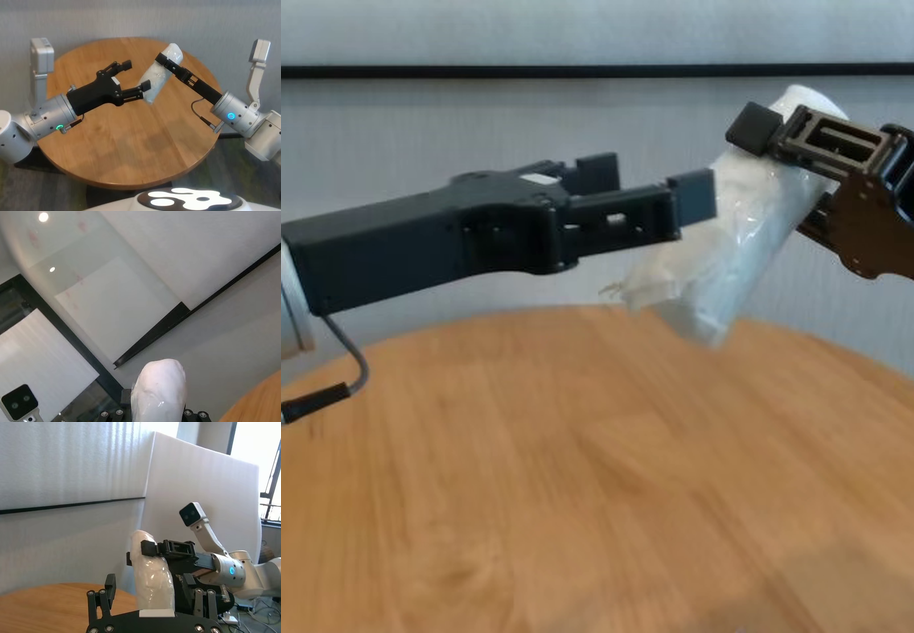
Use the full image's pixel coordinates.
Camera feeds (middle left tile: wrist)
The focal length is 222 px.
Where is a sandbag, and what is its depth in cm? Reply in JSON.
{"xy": [160, 395], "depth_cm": 13.5}
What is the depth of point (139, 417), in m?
0.137
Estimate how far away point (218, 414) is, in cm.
116.1
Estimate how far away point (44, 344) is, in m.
2.311
